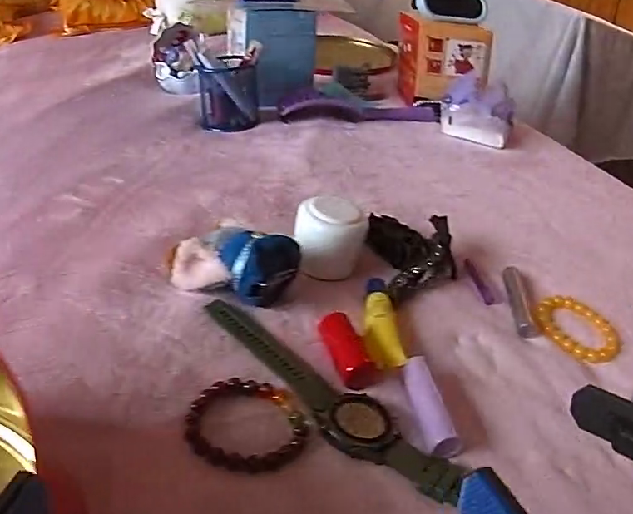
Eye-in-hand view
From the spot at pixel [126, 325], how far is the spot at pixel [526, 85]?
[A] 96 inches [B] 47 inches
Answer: B
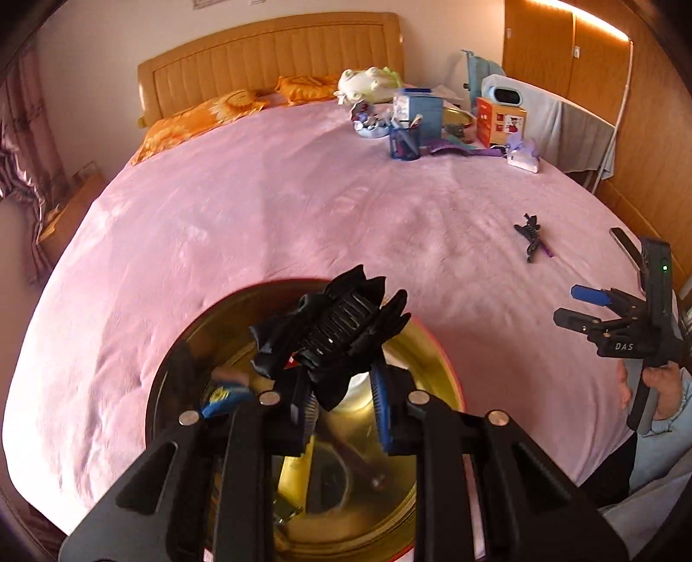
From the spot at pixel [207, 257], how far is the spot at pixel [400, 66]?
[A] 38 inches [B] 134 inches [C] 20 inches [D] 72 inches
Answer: D
